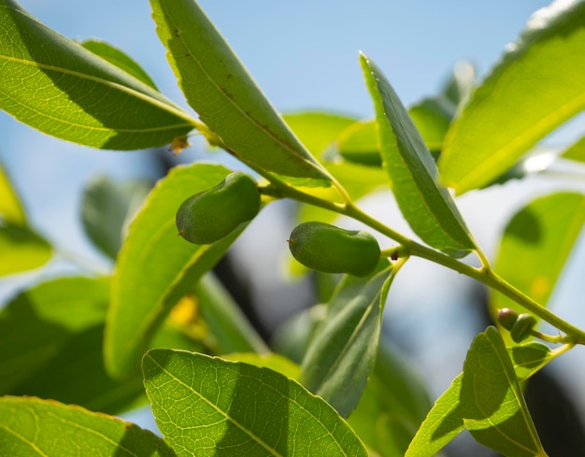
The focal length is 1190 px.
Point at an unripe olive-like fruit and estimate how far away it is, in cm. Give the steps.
Pixel: (335, 249)
Endpoints: (289, 239), (378, 258)
Apparent size = √((378 − 289)² + (258 − 239)²) = 91 px
Actual size ≈ 1.7 cm
Depth = focal length × actual size ÷ apparent size = 1190 × 1.7 ÷ 91 = 22.2 cm
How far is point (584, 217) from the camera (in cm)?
38.1
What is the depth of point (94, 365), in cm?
37.3
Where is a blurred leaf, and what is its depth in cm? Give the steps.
Pixel: (157, 266)
Endpoints: (112, 375), (202, 164)
Apparent size = √((202 − 112)² + (375 − 164)²) = 229 px
Actual size ≈ 5.5 cm
Depth = focal length × actual size ÷ apparent size = 1190 × 5.5 ÷ 229 = 28.6 cm
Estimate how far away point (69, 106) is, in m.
0.23
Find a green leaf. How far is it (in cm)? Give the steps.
Pixel: (239, 409)
Endpoints: (146, 385), (363, 445)
Apparent size = √((363 − 146)² + (445 − 385)²) = 225 px
Actual size ≈ 4.1 cm
Depth = focal length × actual size ÷ apparent size = 1190 × 4.1 ÷ 225 = 21.7 cm
